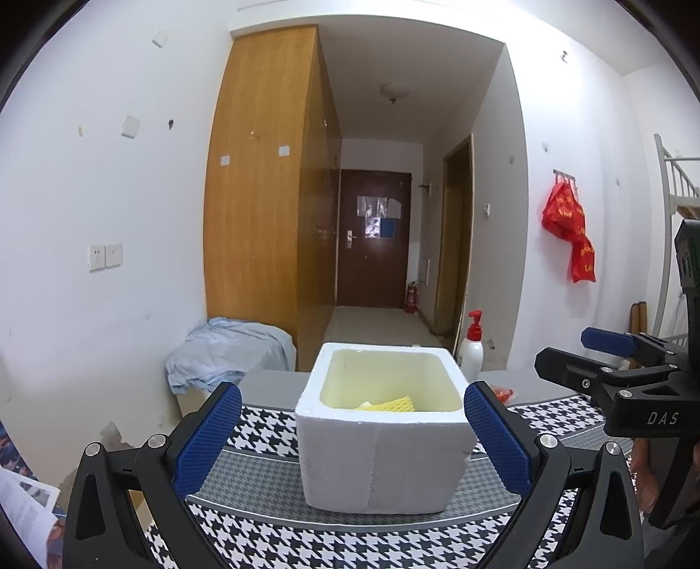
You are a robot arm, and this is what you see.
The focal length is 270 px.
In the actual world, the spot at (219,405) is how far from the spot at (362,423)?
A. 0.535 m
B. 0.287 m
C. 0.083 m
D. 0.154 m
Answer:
D.
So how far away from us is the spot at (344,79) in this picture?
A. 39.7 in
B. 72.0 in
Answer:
B.
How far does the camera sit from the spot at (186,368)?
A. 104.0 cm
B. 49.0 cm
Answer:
A.
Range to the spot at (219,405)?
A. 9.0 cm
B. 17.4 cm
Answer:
A.
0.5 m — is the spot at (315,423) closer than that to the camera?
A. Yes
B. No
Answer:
A.
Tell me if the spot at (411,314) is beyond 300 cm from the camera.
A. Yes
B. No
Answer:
A.
